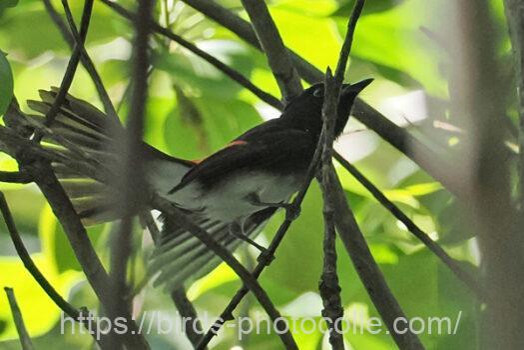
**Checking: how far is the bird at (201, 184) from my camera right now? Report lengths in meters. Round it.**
The bird at (201, 184) sits about 0.51 meters away.

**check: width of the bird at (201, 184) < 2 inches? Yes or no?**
Yes

